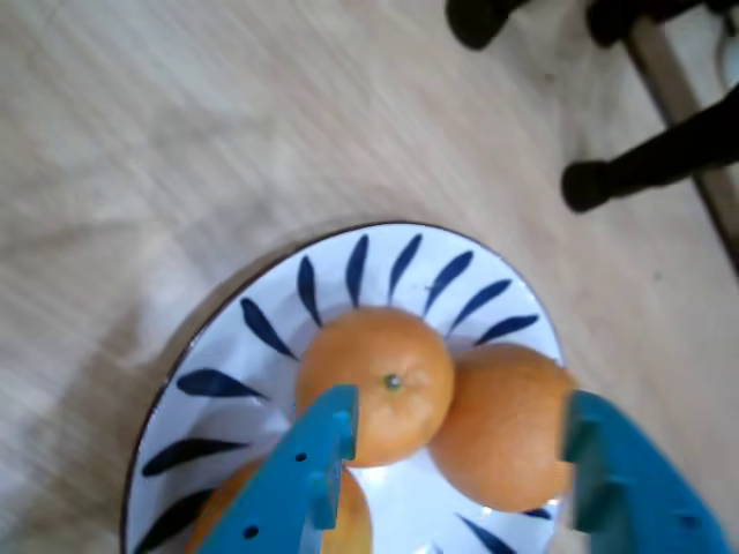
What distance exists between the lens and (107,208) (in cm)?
14.9

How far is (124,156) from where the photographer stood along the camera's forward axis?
15.1cm

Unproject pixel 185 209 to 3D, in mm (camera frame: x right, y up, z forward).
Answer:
(-60, 37, 159)

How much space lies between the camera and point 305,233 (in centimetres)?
17.9

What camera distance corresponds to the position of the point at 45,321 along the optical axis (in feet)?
0.468

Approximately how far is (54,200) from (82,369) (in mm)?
62

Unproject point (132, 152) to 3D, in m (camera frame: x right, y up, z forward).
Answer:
(-0.077, 0.057, 0.152)

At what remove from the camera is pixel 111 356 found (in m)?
0.151

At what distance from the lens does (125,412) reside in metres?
0.153

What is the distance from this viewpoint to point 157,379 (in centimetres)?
15.7

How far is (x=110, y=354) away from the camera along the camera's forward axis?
0.151 m
